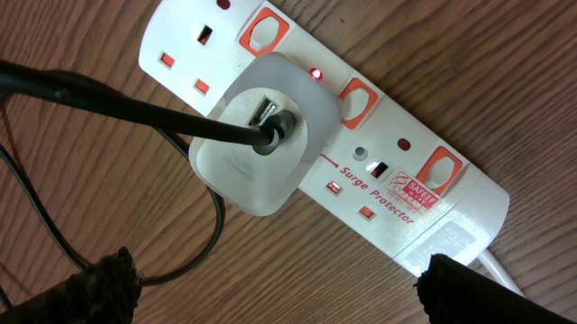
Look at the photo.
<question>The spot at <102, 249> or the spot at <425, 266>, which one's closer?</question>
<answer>Closer: the spot at <425, 266></answer>
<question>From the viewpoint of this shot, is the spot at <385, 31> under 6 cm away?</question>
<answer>No</answer>
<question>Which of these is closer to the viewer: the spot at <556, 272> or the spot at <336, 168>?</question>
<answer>The spot at <336, 168> is nearer the lens.</answer>
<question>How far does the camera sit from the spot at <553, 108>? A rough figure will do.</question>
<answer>Close to 15 cm.</answer>
